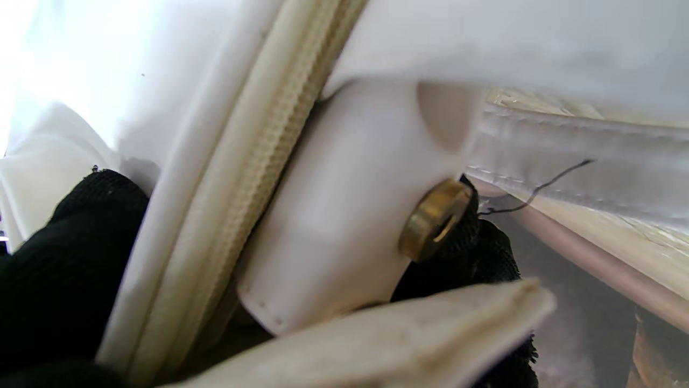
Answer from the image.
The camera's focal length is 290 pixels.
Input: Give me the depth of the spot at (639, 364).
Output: It's 33.6cm away.
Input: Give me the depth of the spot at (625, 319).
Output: It's 34.8cm away.
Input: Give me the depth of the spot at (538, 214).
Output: It's 39.8cm away.
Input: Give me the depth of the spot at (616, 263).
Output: It's 35.9cm away.
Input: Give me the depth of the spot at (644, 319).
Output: It's 34.2cm away.
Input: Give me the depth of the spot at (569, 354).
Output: It's 36.1cm away.
